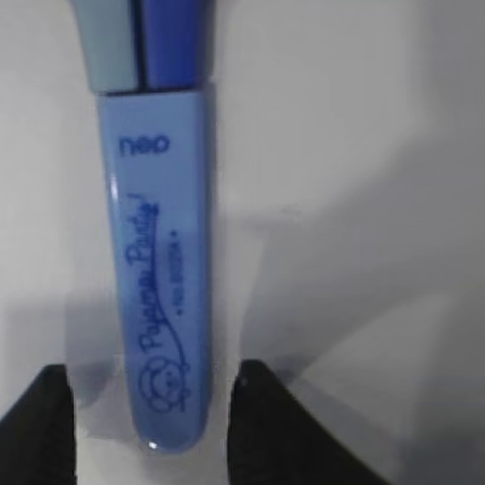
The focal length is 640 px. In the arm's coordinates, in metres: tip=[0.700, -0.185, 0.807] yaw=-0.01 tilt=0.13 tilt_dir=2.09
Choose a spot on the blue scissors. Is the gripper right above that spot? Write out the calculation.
Blue scissors: pixel (156, 284)
Spot straight below the gripper: (149, 378)
Offset right in the image ≈ 0.002 m
Offset up in the image ≈ 0.019 m
Image right, in the arm's axes = (cos(yaw), sin(yaw)) = (cos(-0.01), sin(-0.01)) = (1.000, -0.010)
Image up, in the arm's axes = (-sin(yaw), cos(yaw)) = (0.010, 1.000)
Move = offset right * image right + offset up * image up = 0.002 * (1.000, -0.010) + 0.019 * (0.010, 1.000) = (0.002, 0.019) m
Target = tip + move = (0.700, -0.185) + (0.002, 0.019) = (0.702, -0.166) m
Length of the move = sqrt(0.002^2 + 0.019^2) = 0.019 m
Lined up (within 0.02 m)? 0.019 < 0.02, so yes
